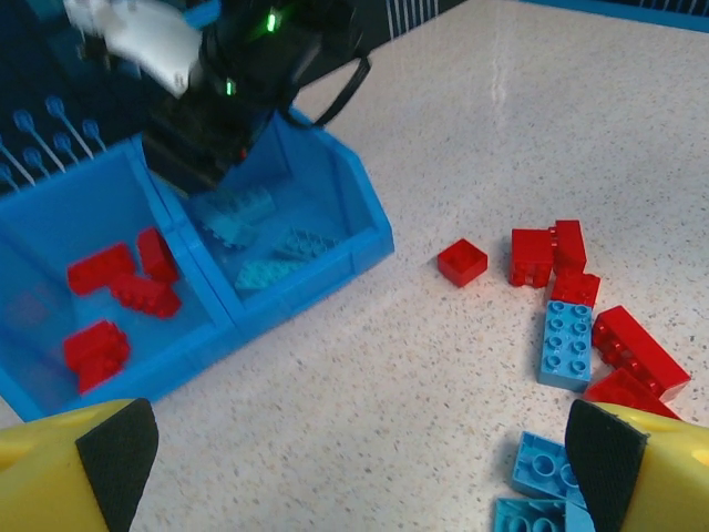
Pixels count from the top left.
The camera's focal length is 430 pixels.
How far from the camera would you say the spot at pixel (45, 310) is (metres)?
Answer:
The spot at pixel (45, 310) sits about 0.389 metres away.
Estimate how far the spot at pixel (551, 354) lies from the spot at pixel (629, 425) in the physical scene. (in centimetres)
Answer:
Around 25.5 centimetres.
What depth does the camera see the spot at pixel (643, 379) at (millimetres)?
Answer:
Maybe 282 millimetres.
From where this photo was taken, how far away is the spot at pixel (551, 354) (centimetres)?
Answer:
It's roughly 30.9 centimetres from the lens.
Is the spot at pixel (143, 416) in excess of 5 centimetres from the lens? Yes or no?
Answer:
yes
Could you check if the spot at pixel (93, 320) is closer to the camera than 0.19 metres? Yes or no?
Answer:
no
